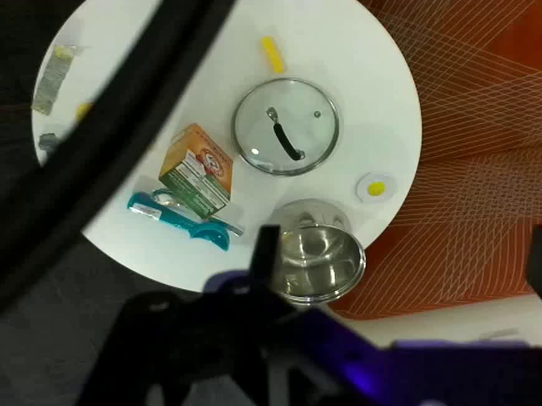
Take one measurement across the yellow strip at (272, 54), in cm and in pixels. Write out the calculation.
True size: about 5.5 cm
Endpoints: (264, 36), (281, 72)
Size in pixels = sqrt((281 - 264)^2 + (72 - 36)^2) = 40 px
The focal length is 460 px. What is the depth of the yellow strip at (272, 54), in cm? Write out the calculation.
Depth = focal length * true size / size in pixels = 460 * 5.5 / 40 = 63.2 cm
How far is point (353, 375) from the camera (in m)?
0.079
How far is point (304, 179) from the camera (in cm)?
77.8
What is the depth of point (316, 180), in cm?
78.0
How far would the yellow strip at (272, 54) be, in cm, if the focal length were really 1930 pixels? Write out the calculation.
Depth = focal length * true size / size in pixels = 1930 * 5.5 / 40 = 265.4 cm
